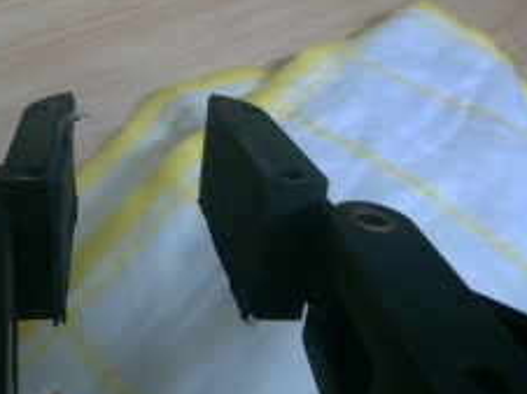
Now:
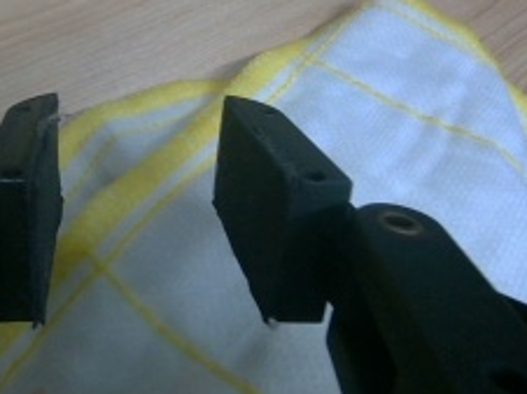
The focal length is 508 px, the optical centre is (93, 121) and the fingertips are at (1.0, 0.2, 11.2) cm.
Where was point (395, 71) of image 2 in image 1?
[421, 64]
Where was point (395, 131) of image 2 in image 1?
[421, 109]
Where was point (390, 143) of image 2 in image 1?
[416, 116]
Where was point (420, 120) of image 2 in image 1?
[443, 101]
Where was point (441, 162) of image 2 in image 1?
[460, 131]
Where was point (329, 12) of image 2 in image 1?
[366, 20]
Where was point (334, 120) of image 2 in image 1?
[370, 97]
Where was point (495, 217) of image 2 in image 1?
[504, 170]
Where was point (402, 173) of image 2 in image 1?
[426, 137]
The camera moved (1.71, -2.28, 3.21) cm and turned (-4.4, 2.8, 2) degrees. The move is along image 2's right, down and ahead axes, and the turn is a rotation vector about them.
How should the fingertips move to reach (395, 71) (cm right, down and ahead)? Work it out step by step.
Same point in image 1: (421, 64)
Lens distortion: small
With the camera's turn undone = (421, 64) rotated by (4.4, -2.8, -2) degrees = (388, 16)
Disparity in y = 16 − 71 = -55 px
Pixels from centre = 16 − 121 = -105 px
Depth = (focal length × move down − pixels from centre × move ahead) / disparity = (508 × (-2.28) − (-105) × 3.21) / (-55) = (-1158.24 − (-337.05)) / (-55) = -821.19 / (-55) = 14.9 cm
Right of the camera = (x − centre x) × depth / focal length = (395 − 93) × 14.9 / 508 = 8.9 cm
Down from the camera = (y − centre y) × depth / focal length = (71 − 121) × 14.9 / 508 = -1.5 cm
Offset = (right, down, depth) − fingertips = (8.9, -1.5, 14.9) − (1.0, 0.2, 11.2) = (7.9, -1.7, 3.7) cm
Would the fingertips close on that exact spot? no
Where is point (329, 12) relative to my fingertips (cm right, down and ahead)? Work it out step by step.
Same point in image 1: (366, 20)
Lens distortion: small
With the camera's turn undone = (366, 20) rotated by (4.4, -2.8, -2) degrees = (335, -27)
Disparity in y = -27 − 12 = -39 px
Pixels from centre = -27 − 121 = -148 px
Depth = (focal length × move down − pixels from centre × move ahead) / disparity = (508 × (-2.28) − (-148) × 3.21) / (-39) = (-1158.24 − (-475.08)) / (-39) = -683.16 / (-39) = 17.5 cm
Right of the camera = (x − centre x) × depth / focal length = (329 − 93) × 17.5 / 508 = 8.1 cm
Down from the camera = (y − centre y) × depth / focal length = (12 − 121) × 17.5 / 508 = -3.8 cm
Offset = (right, down, depth) − fingertips = (8.1, -3.8, 17.5) − (1.0, 0.2, 11.2) = (7.1, -4.0, 6.3) cm
Would the fingertips close on that exact spot? no
